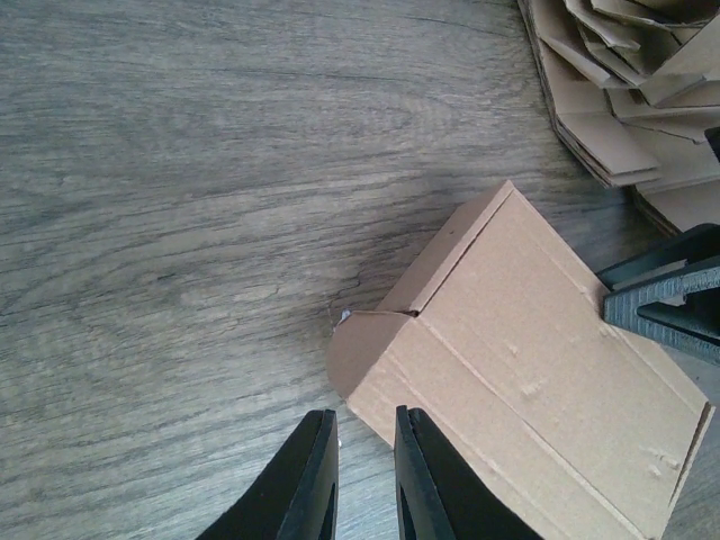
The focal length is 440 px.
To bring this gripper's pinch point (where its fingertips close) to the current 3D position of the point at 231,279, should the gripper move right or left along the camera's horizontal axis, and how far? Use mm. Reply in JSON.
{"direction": "left", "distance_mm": 67}

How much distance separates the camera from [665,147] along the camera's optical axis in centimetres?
32.6

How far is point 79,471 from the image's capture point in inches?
7.33

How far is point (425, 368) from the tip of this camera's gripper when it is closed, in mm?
99

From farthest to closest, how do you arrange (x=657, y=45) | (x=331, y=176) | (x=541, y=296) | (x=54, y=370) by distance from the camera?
(x=657, y=45) → (x=331, y=176) → (x=541, y=296) → (x=54, y=370)

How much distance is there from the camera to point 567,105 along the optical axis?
30.9 cm

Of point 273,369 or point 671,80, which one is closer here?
point 273,369

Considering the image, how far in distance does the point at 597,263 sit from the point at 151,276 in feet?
0.930

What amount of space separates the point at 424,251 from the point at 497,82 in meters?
0.140

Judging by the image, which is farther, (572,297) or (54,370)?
(572,297)

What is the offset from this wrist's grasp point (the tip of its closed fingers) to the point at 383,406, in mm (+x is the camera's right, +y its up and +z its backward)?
(7, -19, -85)

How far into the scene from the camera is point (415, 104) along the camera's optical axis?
10.83 inches

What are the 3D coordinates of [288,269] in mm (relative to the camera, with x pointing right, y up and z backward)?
(-40, 2, -231)

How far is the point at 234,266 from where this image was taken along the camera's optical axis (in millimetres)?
222

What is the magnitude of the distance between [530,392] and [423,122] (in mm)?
170

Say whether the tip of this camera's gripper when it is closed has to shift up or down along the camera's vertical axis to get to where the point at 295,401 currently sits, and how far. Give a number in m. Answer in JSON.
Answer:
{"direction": "down", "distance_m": 0.029}

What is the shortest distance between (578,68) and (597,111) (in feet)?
0.154

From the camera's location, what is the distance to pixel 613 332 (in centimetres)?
23.6

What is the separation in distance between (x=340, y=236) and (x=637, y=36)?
0.253m

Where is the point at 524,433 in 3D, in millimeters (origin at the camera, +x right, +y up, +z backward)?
(74, -74, -203)

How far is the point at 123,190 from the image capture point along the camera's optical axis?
20.9cm

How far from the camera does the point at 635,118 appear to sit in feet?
1.068

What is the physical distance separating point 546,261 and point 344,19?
0.187 m

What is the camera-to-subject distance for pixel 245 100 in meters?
0.237

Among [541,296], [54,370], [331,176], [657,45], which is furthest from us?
[657,45]

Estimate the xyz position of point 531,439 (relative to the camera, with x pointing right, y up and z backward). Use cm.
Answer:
(7.8, -7.7, -20.4)
